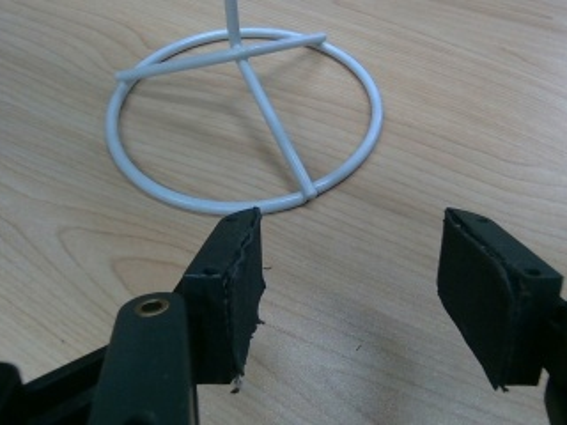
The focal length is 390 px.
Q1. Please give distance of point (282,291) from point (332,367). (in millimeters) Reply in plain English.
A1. Straight-line distance, point (282,291) to point (332,367): 32 mm.

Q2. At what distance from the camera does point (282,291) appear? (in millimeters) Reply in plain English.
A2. The camera sees point (282,291) at a depth of 141 mm.

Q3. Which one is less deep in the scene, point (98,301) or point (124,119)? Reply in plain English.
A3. When point (98,301) and point (124,119) are compared by distance to the camera, the closer is point (98,301).

